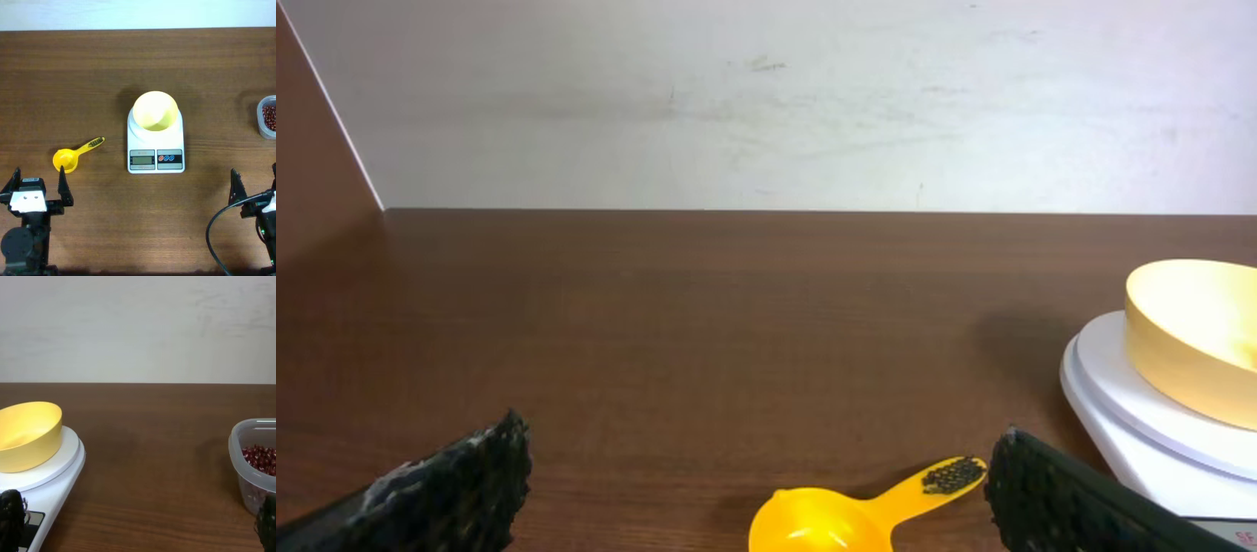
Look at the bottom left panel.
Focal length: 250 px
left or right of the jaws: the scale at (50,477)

left

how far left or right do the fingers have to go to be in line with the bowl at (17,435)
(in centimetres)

left by 19.4

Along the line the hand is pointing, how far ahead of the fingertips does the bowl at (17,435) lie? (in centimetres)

25.3

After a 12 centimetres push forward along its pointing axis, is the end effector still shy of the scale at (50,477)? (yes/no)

yes

